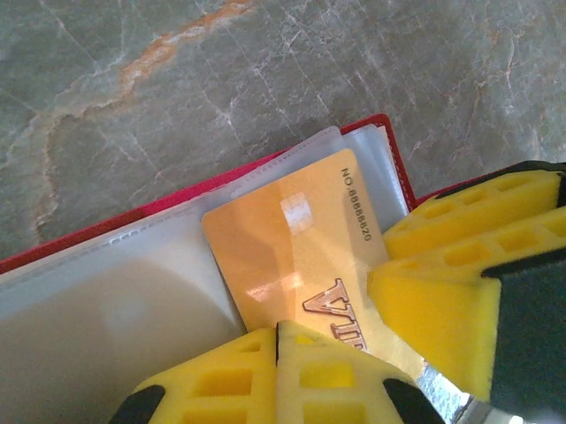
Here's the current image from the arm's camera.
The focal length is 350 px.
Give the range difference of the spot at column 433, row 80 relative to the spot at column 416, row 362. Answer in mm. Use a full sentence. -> The front-to-back separation from the spot at column 416, row 362 back to the spot at column 433, row 80 is 57 mm.
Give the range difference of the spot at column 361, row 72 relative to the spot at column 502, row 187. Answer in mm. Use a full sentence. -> The front-to-back separation from the spot at column 502, row 187 back to the spot at column 361, row 72 is 24 mm.
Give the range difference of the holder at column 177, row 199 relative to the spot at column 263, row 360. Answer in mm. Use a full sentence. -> The front-to-back separation from the spot at column 263, row 360 back to the holder at column 177, row 199 is 23 mm.
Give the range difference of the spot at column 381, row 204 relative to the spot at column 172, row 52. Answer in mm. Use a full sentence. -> The front-to-back separation from the spot at column 172, row 52 back to the spot at column 381, row 204 is 30 mm.
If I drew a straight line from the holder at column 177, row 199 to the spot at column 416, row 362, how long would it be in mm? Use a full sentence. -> Between the holder at column 177, row 199 and the spot at column 416, row 362, the distance is 96 mm.
